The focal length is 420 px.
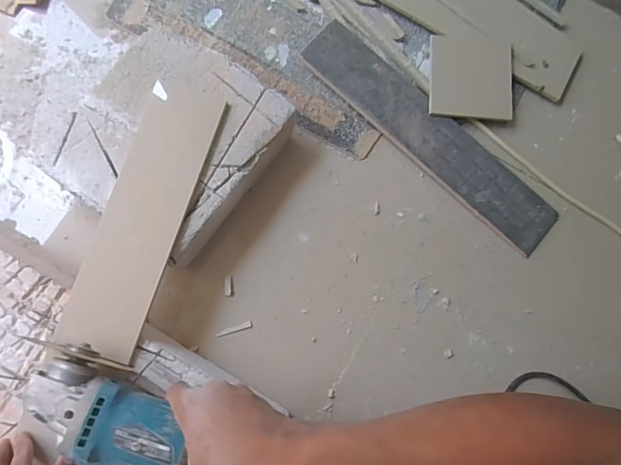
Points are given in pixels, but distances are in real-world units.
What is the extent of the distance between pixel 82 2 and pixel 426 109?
0.47 meters

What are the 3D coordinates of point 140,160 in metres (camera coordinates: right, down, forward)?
(-0.184, -0.078, 0.457)

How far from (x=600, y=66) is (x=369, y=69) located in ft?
1.01

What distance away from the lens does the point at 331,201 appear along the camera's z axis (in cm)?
53.5

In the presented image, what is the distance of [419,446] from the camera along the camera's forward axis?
0.30m

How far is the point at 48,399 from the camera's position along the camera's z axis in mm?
353

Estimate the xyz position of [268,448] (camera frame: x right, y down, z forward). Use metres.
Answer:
(-0.031, 0.158, 0.309)

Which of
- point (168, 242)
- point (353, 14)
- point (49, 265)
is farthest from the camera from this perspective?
point (353, 14)

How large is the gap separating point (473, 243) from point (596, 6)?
366 millimetres

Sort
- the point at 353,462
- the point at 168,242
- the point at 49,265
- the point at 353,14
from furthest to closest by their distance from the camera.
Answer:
the point at 353,14 > the point at 49,265 > the point at 168,242 > the point at 353,462

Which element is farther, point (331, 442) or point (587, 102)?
point (587, 102)

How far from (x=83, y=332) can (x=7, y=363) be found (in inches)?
3.23

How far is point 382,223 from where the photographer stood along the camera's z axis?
537 mm

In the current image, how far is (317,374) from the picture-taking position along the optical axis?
0.51m

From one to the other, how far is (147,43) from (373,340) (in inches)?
17.16

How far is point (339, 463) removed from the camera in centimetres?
30.2

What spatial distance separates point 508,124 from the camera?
1.814ft

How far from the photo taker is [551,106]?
547 millimetres

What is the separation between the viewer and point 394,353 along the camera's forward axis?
0.52 meters

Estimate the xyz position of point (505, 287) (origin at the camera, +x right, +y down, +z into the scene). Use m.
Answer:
(0.245, 0.070, 0.531)

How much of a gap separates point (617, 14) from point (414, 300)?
1.538 ft

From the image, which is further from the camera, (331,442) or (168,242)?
(168,242)
